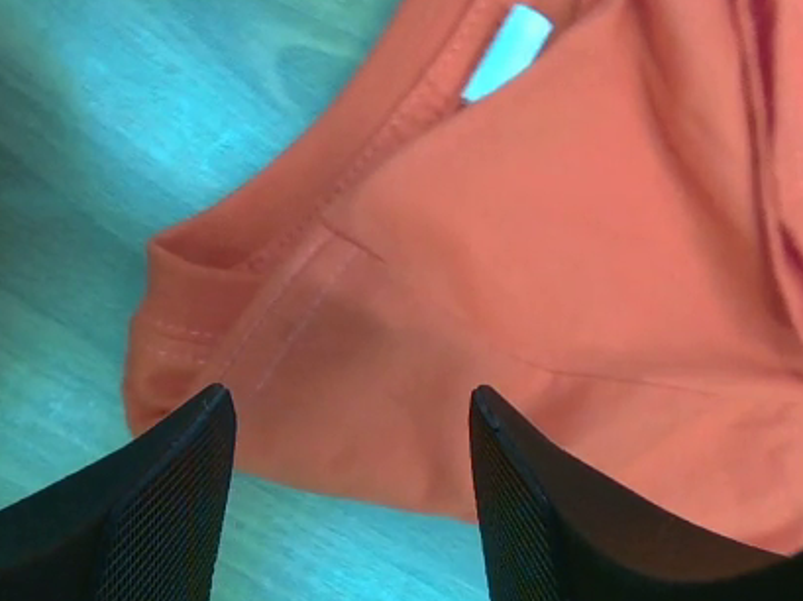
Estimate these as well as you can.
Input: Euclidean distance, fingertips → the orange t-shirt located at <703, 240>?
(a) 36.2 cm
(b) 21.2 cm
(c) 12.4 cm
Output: c
